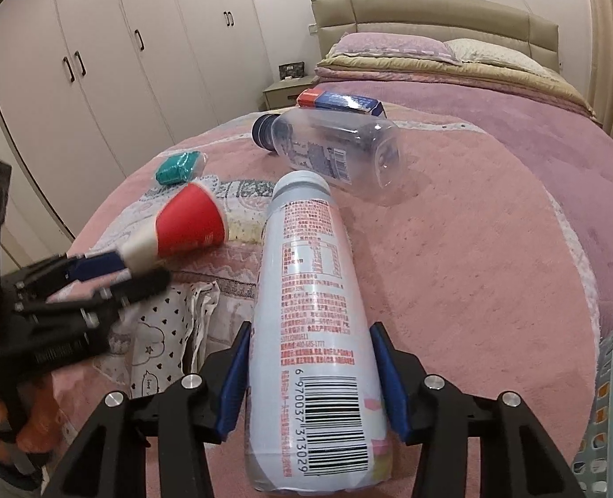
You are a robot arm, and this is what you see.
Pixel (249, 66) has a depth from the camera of 165 cm.
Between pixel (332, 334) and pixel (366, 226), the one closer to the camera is pixel (332, 334).
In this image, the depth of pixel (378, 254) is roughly 16 cm.
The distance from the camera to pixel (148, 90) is 95 cm.
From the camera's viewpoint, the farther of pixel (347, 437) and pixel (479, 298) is pixel (479, 298).
